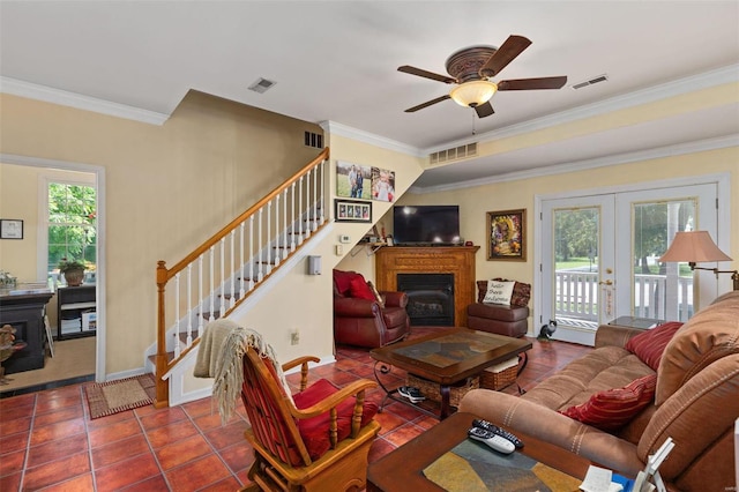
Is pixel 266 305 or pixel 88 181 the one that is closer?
pixel 266 305

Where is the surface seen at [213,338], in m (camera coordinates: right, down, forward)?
(-0.78, 0.46, 1.69)

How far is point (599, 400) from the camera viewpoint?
1515 mm

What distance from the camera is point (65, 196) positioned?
18.0 ft

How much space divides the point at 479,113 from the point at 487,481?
8.58ft

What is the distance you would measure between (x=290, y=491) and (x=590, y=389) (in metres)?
1.94

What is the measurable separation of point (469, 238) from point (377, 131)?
2871 mm

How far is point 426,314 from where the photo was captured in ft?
20.1

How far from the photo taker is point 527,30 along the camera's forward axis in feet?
7.68

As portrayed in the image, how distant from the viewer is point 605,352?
2936 mm

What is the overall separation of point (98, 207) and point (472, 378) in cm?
406

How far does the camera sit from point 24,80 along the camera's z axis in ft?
9.84

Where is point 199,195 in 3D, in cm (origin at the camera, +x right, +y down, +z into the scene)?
(-210, -62, 420)

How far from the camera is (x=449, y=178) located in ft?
19.6

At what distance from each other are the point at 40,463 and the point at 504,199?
6053 millimetres

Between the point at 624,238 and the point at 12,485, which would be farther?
the point at 624,238

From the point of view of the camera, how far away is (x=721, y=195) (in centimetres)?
381

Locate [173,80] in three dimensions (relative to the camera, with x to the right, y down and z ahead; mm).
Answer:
(-1737, -1471, 3020)

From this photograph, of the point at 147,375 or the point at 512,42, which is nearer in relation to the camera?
the point at 512,42

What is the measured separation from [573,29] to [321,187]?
292 cm

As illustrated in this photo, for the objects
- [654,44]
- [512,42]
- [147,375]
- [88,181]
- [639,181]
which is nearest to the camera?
[512,42]

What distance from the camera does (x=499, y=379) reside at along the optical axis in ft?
10.3

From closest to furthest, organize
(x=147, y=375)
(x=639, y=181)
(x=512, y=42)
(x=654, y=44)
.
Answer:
(x=512, y=42) → (x=654, y=44) → (x=147, y=375) → (x=639, y=181)
